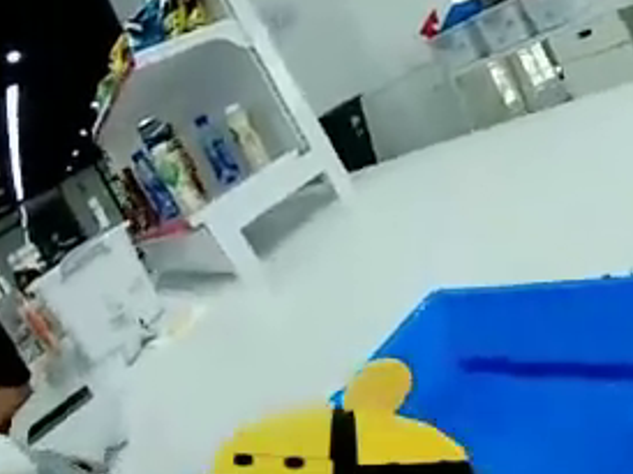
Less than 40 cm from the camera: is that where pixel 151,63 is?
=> Nope
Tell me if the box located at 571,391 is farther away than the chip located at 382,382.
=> Yep
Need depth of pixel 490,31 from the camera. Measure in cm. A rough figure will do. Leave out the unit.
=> 222
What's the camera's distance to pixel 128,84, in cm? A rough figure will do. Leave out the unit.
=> 106
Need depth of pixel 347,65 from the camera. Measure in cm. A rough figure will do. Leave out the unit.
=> 282
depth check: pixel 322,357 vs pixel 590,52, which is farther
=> pixel 590,52
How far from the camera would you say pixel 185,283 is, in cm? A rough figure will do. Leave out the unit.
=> 129
